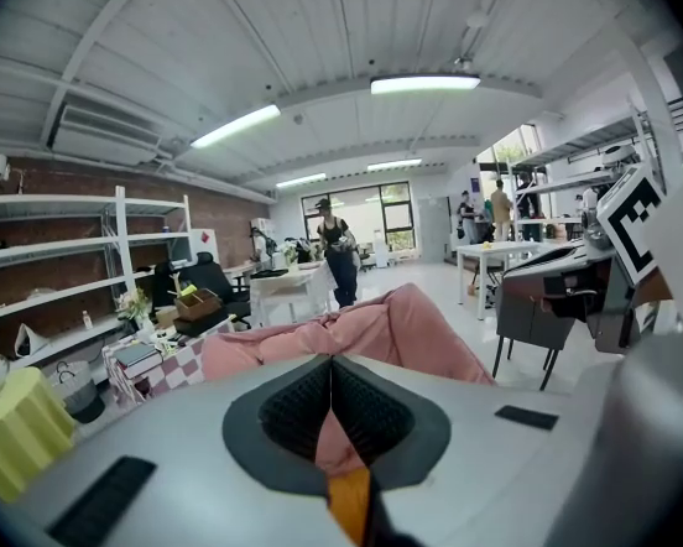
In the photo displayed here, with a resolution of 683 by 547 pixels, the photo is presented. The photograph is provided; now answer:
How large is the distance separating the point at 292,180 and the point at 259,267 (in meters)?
2.146

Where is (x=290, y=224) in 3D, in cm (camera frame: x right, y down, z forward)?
(-143.2, -137.0, 500.9)

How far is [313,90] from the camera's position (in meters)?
1.547

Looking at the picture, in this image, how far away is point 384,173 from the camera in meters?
4.647

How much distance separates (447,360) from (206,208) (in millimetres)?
4151

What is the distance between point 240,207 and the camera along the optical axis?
4070 mm

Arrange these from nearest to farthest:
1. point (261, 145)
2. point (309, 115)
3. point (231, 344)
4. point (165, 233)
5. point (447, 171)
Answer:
point (231, 344), point (165, 233), point (309, 115), point (261, 145), point (447, 171)

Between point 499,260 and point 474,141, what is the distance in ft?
8.796

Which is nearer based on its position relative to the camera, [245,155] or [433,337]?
[433,337]

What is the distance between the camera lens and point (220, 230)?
340.3 centimetres

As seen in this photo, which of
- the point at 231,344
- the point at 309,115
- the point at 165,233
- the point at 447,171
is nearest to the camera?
the point at 231,344

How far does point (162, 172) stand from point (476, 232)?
6866mm

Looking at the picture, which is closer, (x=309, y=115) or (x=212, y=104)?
(x=212, y=104)

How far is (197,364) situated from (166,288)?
4.849 feet

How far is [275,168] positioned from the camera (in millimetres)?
3595

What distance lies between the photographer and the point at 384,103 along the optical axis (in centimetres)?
200.8

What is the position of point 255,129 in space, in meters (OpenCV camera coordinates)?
(-1.249, -2.134, 2.159)

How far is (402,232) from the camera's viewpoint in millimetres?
4982

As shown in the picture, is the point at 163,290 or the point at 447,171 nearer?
the point at 163,290

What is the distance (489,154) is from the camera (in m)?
4.521

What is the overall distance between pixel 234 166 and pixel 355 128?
99.33 inches

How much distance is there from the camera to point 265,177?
3.662 meters

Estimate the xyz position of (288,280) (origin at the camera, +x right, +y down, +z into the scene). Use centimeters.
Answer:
(-44.2, 6.0, 154.1)
